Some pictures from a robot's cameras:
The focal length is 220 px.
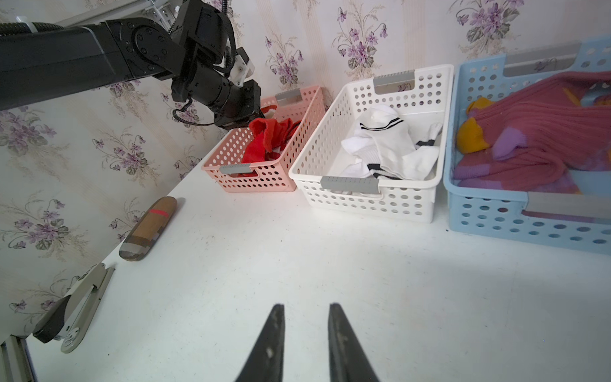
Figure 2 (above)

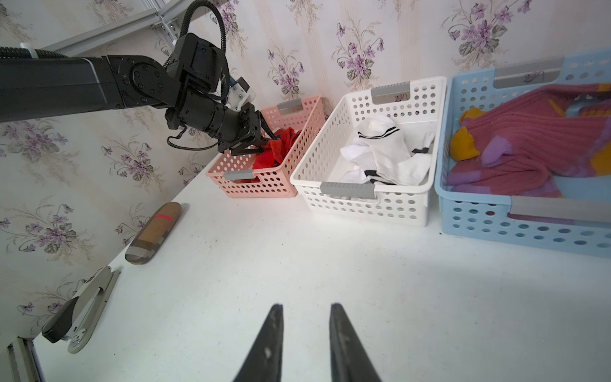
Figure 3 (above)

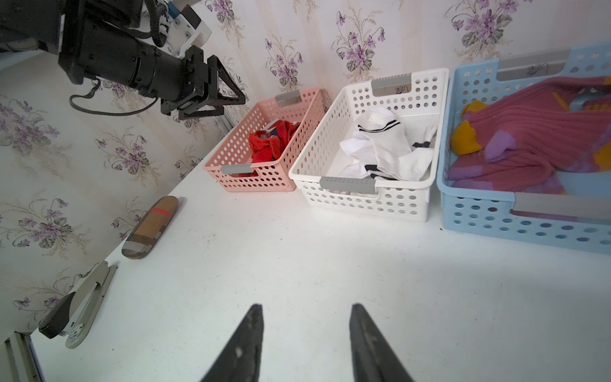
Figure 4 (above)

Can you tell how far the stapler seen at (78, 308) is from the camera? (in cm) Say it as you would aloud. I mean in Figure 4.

Forty-one centimetres.

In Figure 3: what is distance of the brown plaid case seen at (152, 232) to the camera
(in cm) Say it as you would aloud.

Fifty-one centimetres.

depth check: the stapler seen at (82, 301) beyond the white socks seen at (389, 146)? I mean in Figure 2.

Yes.

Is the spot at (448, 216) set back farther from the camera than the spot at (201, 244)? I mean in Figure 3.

No.

